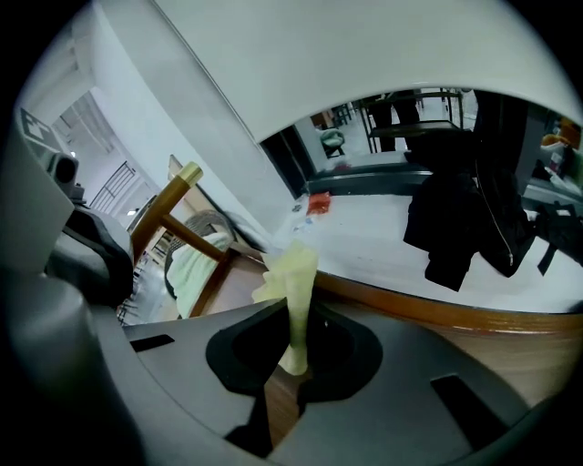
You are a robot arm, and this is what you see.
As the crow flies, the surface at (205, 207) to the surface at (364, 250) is 98.3 cm.
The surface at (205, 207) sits 84.9 cm from the camera.
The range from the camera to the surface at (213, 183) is 49.6 cm.
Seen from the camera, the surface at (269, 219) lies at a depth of 62.8 cm.
